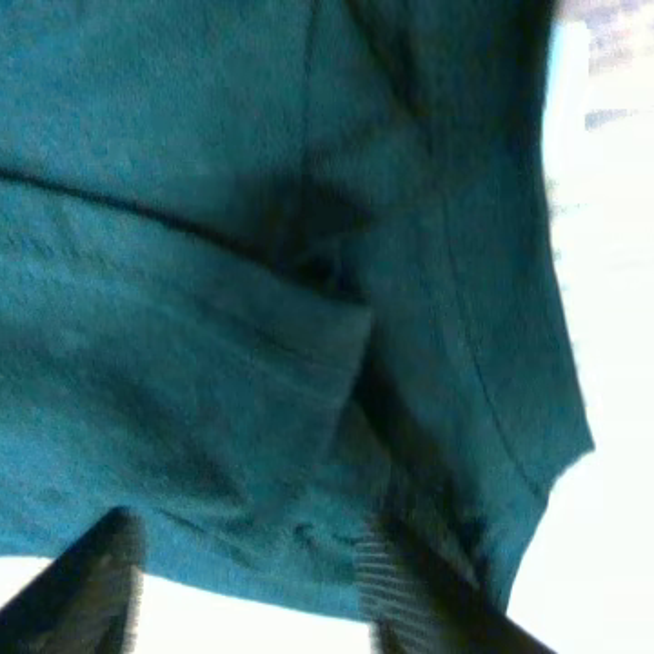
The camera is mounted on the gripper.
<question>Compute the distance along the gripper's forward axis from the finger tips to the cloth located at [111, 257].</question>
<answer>Along the tool axis, the cloth located at [111, 257] sits beyond the tool tip by 3.7 centimetres.</answer>
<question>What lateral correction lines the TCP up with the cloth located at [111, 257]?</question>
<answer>To be in line with the cloth located at [111, 257], the fingertips should slide 2.6 centimetres to the left.</answer>
